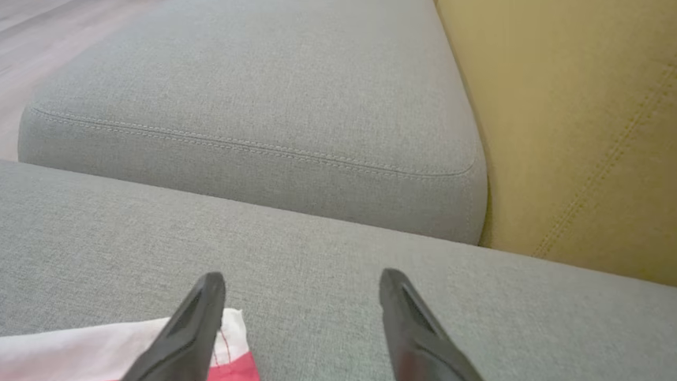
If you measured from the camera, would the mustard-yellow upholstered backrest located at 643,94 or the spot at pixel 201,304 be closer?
The spot at pixel 201,304

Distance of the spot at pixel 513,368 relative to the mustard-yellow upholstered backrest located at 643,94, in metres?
Approximately 0.240 m

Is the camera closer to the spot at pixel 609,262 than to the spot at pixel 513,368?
No

